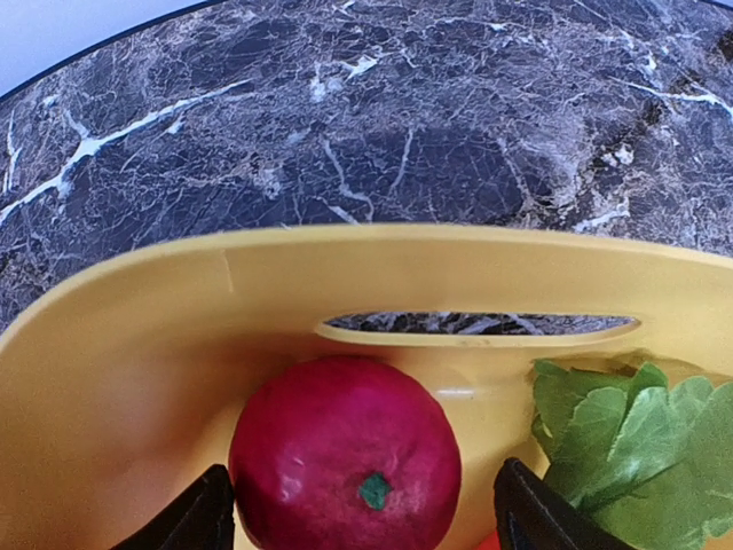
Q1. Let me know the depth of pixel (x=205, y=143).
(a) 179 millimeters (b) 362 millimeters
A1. (a) 179 millimeters

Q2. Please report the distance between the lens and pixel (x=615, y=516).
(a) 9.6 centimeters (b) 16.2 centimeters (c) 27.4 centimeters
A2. (a) 9.6 centimeters

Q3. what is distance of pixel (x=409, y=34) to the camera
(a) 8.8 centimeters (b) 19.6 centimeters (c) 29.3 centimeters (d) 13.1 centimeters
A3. (b) 19.6 centimeters

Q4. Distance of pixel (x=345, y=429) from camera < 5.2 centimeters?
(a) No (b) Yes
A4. (a) No

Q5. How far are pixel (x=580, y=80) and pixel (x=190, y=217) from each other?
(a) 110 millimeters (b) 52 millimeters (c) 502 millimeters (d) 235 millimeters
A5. (d) 235 millimeters

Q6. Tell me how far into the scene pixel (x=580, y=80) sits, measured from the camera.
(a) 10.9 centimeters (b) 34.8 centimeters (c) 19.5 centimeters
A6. (c) 19.5 centimeters

